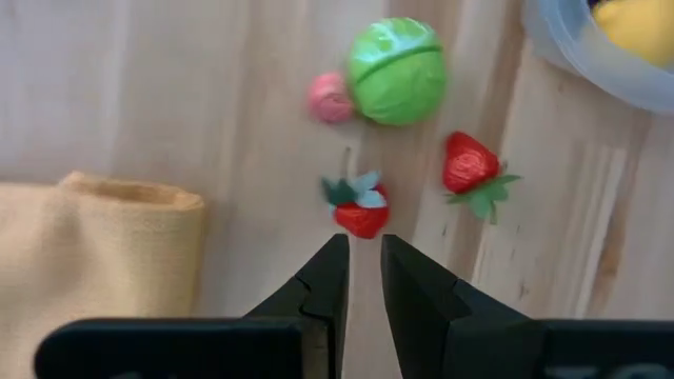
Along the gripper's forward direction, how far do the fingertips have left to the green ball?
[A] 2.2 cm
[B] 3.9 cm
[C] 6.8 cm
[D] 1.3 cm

[C]

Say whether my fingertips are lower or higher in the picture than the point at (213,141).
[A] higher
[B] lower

[B]

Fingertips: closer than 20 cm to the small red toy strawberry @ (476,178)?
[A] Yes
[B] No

[A]

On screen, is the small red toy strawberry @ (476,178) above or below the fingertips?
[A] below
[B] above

[B]

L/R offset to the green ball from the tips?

Right by 1.5 cm.

